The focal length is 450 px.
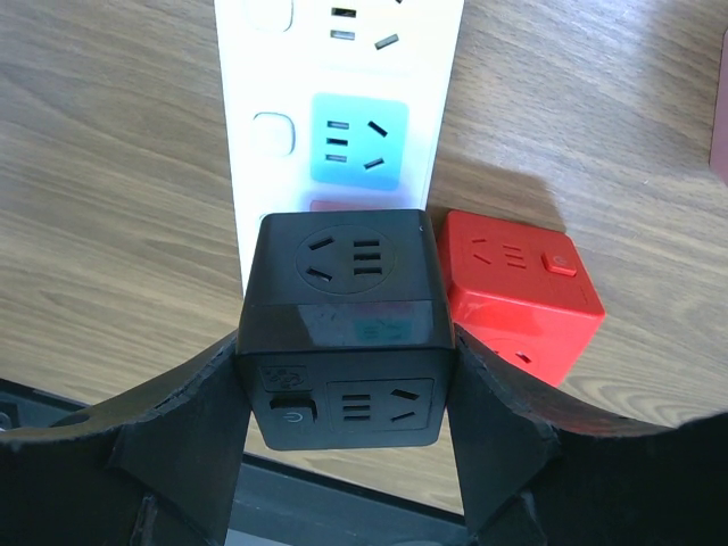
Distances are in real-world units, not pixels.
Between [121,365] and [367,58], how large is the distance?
0.873ft

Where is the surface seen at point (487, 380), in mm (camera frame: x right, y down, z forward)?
(25, 22, 94)

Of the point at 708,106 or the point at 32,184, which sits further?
the point at 32,184

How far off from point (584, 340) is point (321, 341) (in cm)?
11.0

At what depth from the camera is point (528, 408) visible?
0.257 feet

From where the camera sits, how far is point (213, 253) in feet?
0.782

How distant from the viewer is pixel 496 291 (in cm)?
16.4

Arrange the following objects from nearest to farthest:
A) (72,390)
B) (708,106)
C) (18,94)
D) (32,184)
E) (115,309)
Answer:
(708,106) → (18,94) → (32,184) → (115,309) → (72,390)

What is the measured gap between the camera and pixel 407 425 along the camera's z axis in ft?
0.476

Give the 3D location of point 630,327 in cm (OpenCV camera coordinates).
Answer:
(14.4, 2.8, 24.3)

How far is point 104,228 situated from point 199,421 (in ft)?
0.589

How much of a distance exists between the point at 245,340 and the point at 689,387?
276mm

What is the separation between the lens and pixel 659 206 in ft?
0.655

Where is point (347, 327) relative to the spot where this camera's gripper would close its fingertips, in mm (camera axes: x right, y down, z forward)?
(0, -5, -27)

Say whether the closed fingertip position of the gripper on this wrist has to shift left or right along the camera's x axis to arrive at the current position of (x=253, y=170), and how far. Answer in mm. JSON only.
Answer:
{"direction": "left", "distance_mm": 39}

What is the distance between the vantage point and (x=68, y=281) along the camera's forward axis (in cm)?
26.1

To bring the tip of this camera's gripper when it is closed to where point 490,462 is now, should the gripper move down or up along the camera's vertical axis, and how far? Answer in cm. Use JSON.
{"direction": "down", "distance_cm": 1.7}

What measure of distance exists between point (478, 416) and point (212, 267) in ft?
0.612

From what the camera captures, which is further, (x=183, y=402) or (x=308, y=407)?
(x=308, y=407)

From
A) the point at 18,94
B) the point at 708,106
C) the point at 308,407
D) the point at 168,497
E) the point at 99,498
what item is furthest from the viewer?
the point at 18,94

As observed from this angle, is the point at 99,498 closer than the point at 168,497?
Yes

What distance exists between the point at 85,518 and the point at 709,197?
9.50 inches

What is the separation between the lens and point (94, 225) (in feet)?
0.769

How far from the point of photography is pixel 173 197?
0.220 m

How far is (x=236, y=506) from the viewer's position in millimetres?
414

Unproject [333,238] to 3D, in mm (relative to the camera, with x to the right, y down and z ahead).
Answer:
(-10, -12, 143)

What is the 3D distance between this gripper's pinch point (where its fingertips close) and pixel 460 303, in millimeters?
44
